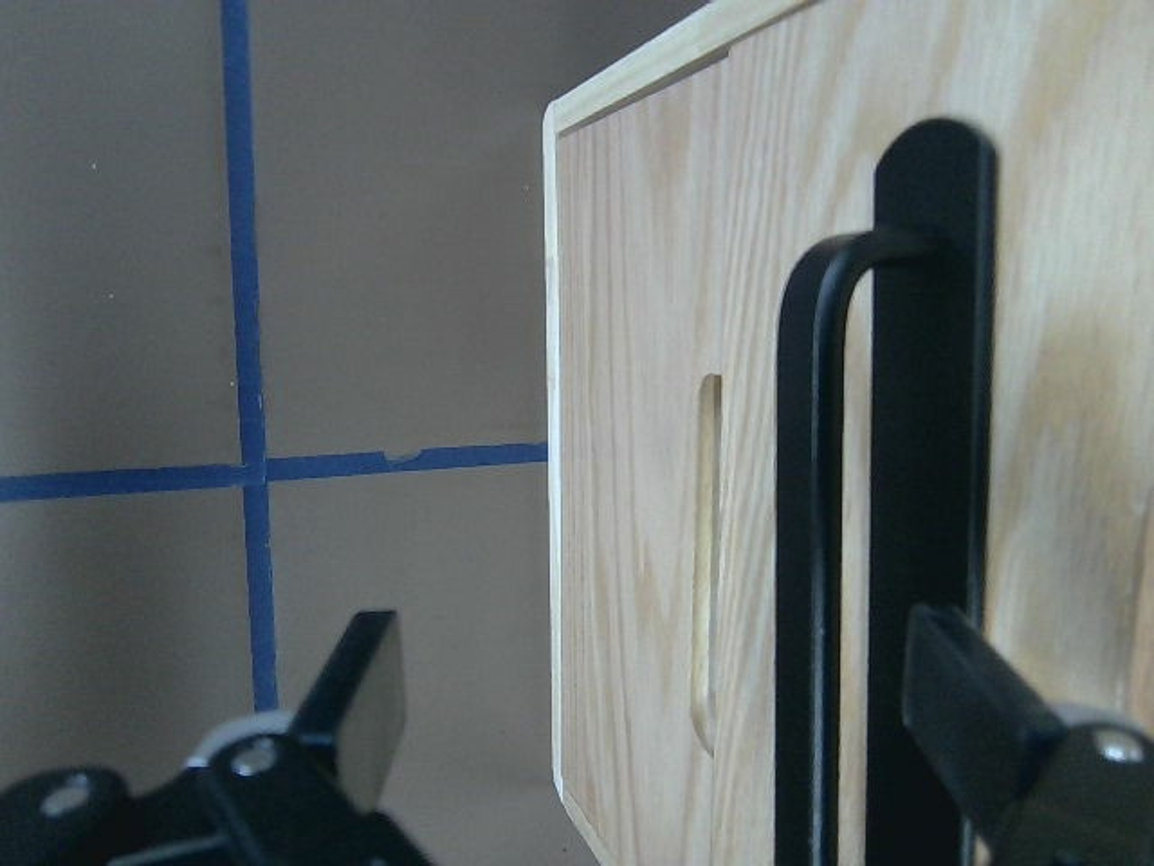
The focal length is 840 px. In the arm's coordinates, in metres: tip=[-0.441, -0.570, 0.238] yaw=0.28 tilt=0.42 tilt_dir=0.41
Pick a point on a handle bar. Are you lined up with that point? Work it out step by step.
Handle bar: at (812, 543)
Where the gripper would land: (417, 449)
Error right in the picture ≈ 0.025 m
Error up in the picture ≈ 0.018 m, after correcting for the viewing angle (in raw pixels, the point is below the landing spot)
Picture right, in the arm's axes = (cos(yaw), sin(yaw)) = (cos(0.28), sin(0.28)) = (0.961, 0.276)
Picture up, in the arm's axes = (-sin(yaw), cos(yaw)) = (-0.276, 0.961)
Move = error right * picture right + error up * picture up = 0.025 * (0.961, 0.276) + 0.018 * (-0.276, 0.961) = (0.019, 0.024) m
Goal = tip + move = (-0.441, -0.570) + (0.019, 0.024) = (-0.422, -0.546) m
Distance to move = sqrt(0.019^2 + 0.024^2) = 0.031 m
Lined up (within 0.02 m)? 0.031 >= 0.02, so no
